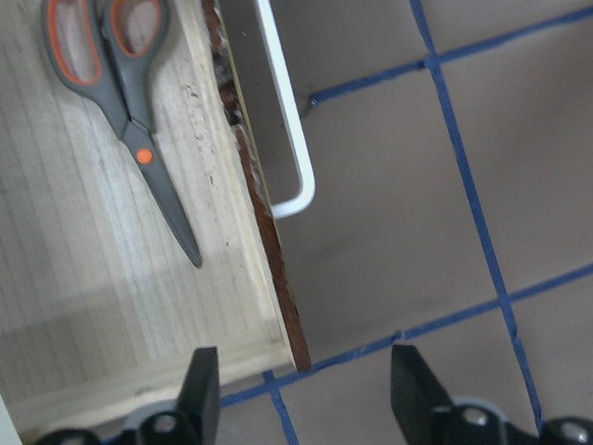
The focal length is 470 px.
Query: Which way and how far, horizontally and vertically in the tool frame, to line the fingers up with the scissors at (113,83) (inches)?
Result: 4.3 in to the left, 4.5 in up.
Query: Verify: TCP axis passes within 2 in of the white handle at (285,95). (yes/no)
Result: No.
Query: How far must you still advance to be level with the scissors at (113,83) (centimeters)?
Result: Around 15.2 cm.
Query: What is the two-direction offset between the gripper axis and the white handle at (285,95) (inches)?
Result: 0.1 in to the left, 4.2 in up.
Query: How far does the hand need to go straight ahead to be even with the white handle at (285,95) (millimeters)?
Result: Around 142 mm.
